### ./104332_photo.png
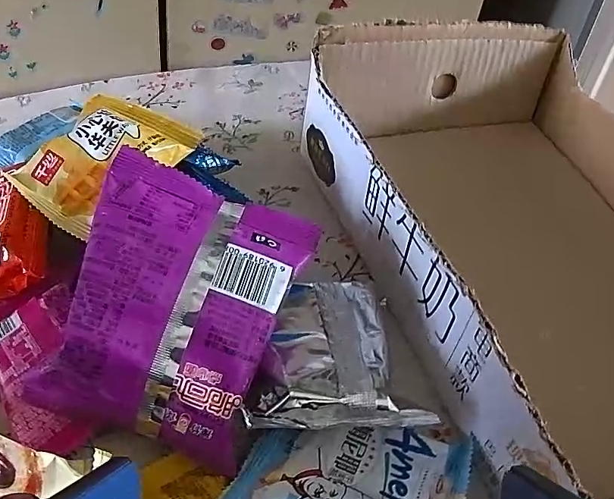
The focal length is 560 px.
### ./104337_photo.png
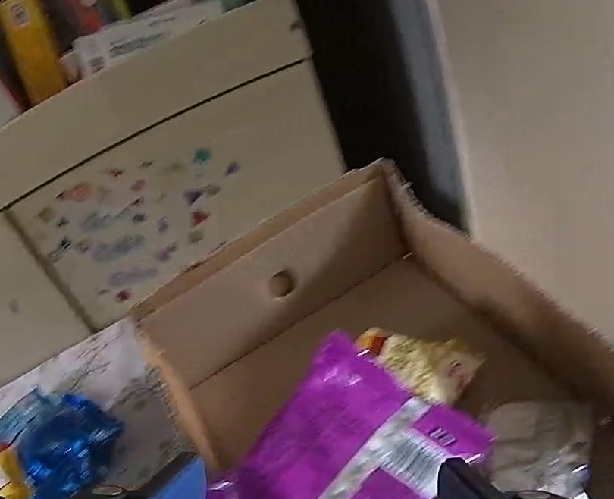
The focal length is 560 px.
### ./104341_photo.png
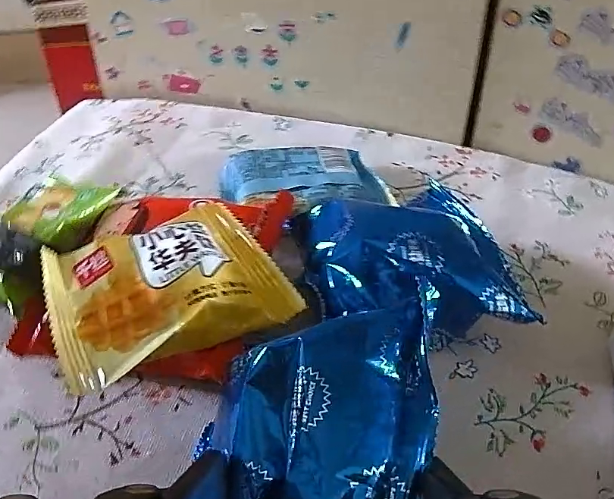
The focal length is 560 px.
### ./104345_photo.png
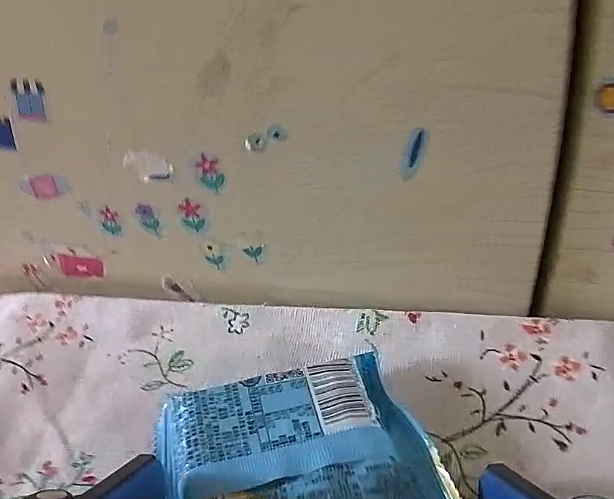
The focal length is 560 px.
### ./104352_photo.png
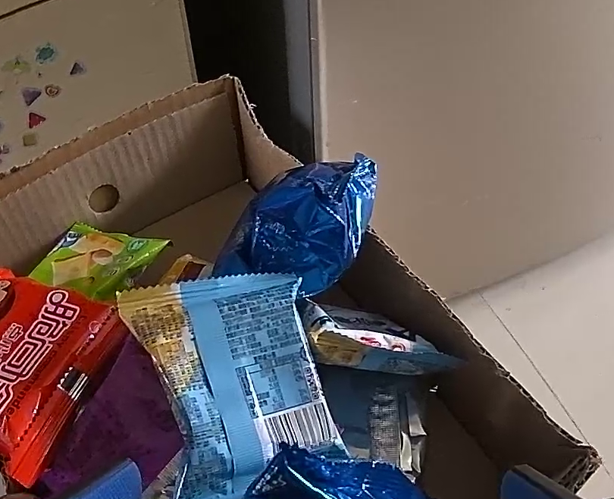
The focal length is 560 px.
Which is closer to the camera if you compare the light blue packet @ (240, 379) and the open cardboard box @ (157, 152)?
light blue packet

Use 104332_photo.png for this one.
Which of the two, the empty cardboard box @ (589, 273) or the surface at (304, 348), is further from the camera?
empty cardboard box @ (589, 273)

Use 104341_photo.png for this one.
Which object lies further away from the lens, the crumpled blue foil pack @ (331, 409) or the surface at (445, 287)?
surface at (445, 287)

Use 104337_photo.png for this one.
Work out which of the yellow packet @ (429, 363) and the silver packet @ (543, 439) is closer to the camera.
silver packet

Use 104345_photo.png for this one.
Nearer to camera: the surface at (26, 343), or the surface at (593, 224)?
surface at (593, 224)

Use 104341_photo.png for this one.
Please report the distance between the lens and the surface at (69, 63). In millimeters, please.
601

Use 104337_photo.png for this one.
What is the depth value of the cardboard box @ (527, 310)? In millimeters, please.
291

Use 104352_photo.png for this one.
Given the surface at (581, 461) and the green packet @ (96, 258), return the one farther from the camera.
green packet @ (96, 258)

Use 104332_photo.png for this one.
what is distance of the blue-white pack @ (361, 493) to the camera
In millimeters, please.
194

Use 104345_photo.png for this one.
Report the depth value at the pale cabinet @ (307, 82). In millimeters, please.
160

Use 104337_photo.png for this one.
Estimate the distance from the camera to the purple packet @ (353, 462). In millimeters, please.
215

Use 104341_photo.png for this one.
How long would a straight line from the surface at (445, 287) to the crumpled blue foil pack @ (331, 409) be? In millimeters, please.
86

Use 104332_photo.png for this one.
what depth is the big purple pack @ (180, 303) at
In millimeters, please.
202

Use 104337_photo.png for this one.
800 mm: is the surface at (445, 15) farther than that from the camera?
No.

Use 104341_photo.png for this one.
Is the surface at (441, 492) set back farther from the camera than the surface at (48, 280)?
No.

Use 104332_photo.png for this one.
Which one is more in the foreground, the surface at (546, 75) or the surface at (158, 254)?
surface at (158, 254)

